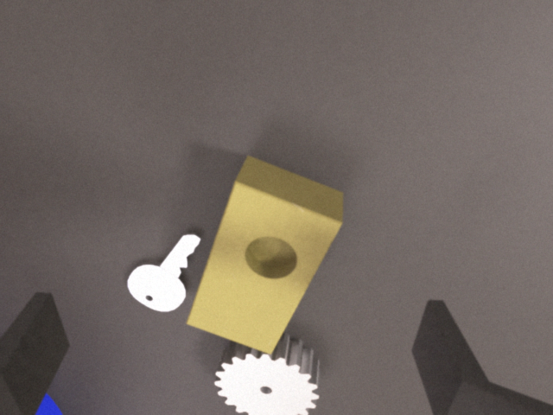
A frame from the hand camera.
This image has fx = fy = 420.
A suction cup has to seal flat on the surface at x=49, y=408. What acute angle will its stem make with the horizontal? 23 degrees
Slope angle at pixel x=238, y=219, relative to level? 0 degrees
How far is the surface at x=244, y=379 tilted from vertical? 90 degrees
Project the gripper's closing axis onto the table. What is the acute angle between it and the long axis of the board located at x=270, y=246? 72 degrees
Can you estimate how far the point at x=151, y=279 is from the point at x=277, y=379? 7 centimetres
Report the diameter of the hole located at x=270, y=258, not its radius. 2 centimetres
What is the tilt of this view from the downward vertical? 32 degrees
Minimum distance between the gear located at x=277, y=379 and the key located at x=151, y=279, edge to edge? 3 centimetres
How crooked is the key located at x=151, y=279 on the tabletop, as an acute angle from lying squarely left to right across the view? 54 degrees
